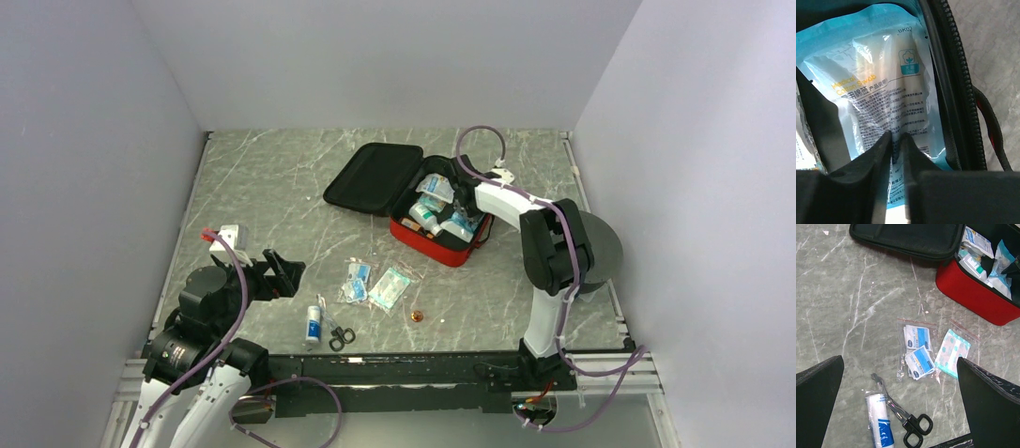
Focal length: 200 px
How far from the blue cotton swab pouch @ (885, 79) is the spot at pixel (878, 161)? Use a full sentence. As the crow flies, the spot at pixel (878, 161) to the blue cotton swab pouch @ (885, 79) is 6.8 centimeters.
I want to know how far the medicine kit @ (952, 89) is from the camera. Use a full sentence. The estimated depth of the medicine kit @ (952, 89) from the camera is 7.8 centimeters.
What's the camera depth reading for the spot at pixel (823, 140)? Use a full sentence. The distance from the camera to the spot at pixel (823, 140) is 17.3 centimeters.
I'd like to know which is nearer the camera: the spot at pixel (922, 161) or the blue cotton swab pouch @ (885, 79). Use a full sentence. When the spot at pixel (922, 161) and the blue cotton swab pouch @ (885, 79) are compared by distance to the camera, the closer is the spot at pixel (922, 161).
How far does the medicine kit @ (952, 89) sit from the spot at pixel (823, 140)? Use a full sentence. A string stretched from the spot at pixel (823, 140) to the medicine kit @ (952, 89) would measure 13.5 centimeters.
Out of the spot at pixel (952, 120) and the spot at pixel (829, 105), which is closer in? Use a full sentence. Of the spot at pixel (952, 120) and the spot at pixel (829, 105), the one in front from the camera's view is the spot at pixel (952, 120).
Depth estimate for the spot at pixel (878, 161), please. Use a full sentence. The depth of the spot at pixel (878, 161) is 9.0 centimeters.
